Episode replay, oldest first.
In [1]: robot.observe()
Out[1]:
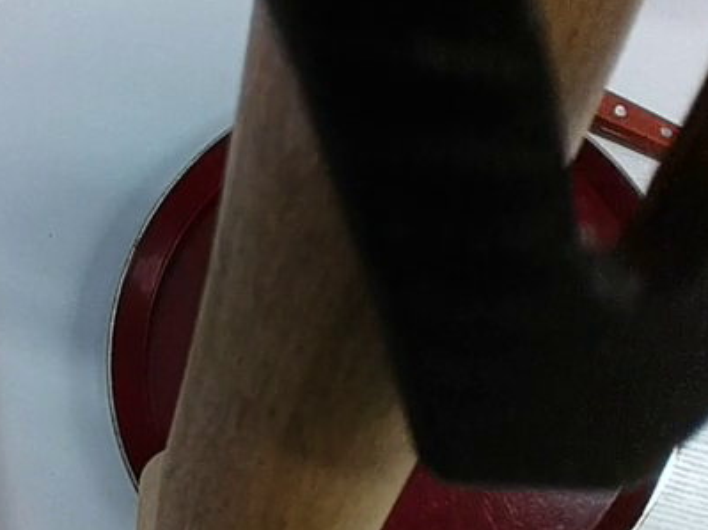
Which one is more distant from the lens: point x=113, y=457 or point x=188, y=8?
point x=188, y=8
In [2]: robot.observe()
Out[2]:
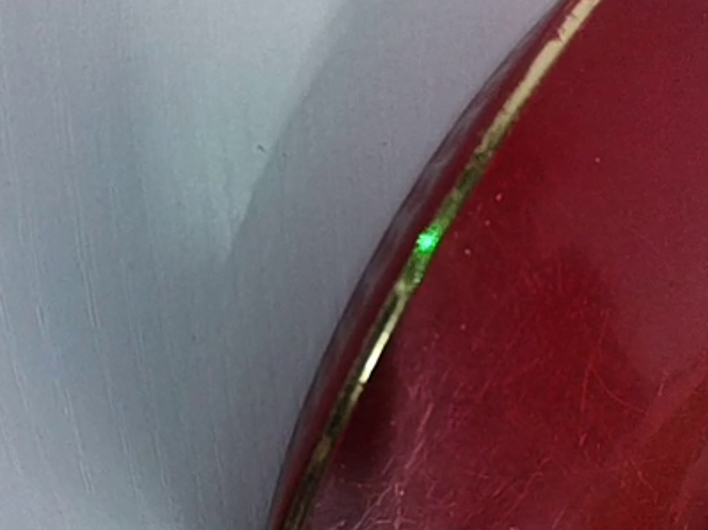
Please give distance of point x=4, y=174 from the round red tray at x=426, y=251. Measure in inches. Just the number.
2
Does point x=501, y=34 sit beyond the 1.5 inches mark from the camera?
yep
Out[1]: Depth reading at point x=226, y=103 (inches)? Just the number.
15
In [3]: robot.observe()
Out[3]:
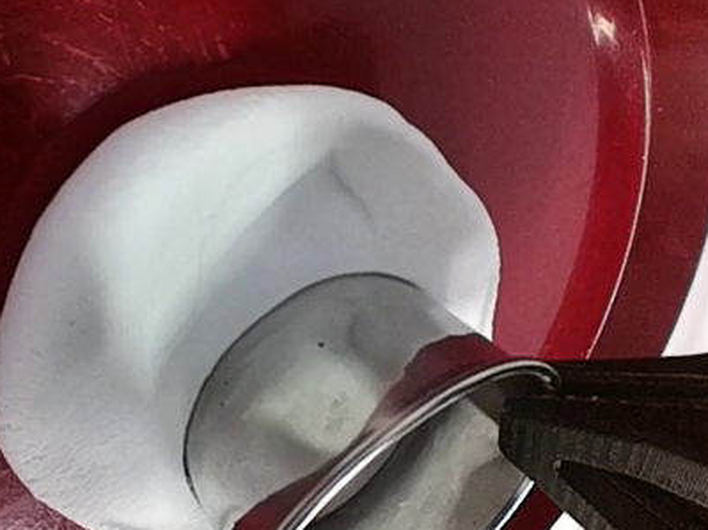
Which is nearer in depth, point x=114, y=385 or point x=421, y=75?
point x=114, y=385
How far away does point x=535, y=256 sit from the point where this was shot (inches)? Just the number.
6
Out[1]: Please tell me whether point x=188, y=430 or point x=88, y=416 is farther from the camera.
point x=88, y=416
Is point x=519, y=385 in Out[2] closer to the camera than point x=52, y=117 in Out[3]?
nope
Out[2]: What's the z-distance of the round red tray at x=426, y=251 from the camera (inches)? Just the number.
3
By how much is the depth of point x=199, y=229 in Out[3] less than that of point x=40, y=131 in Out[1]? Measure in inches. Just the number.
12
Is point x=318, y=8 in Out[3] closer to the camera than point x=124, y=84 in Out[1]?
yep
